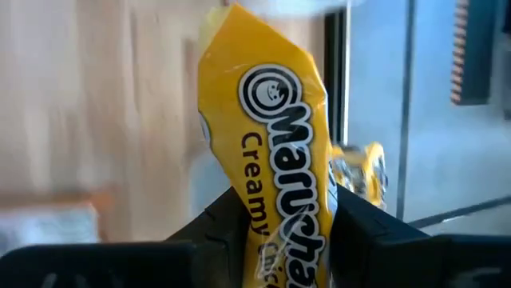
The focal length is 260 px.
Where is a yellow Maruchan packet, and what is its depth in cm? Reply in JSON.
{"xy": [263, 105], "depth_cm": 6.6}
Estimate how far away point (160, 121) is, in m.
0.27
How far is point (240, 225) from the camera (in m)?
0.07
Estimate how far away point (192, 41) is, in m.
0.27
